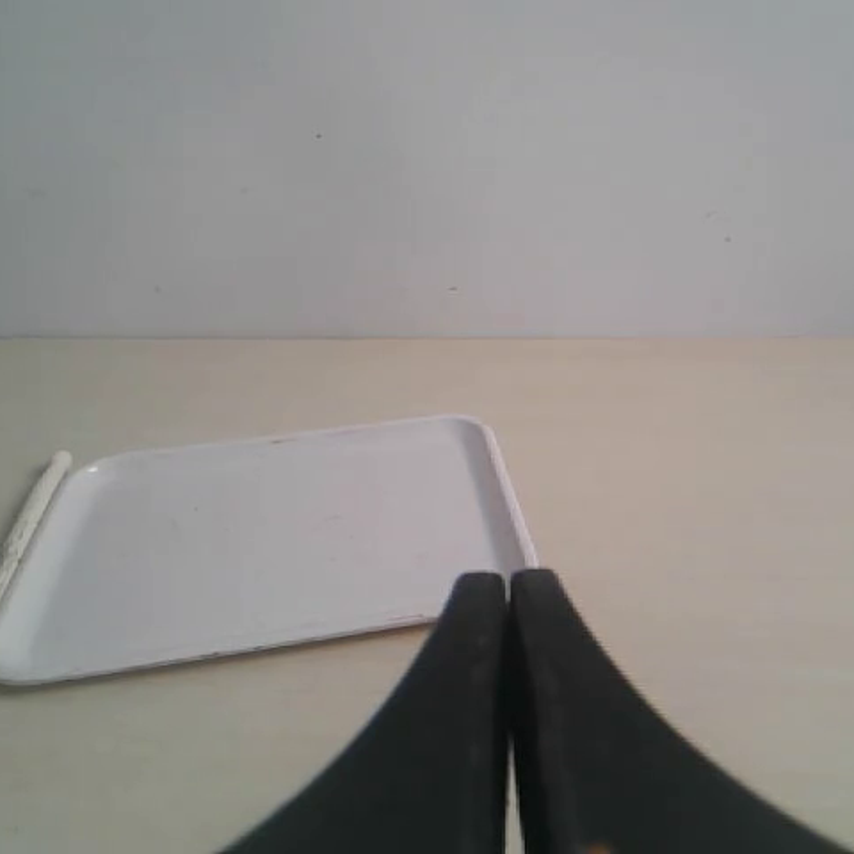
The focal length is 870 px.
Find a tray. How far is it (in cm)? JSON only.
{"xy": [169, 555], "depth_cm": 46.5}
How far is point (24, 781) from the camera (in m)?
0.35
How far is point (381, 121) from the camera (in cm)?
63.7
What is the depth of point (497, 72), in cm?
60.9
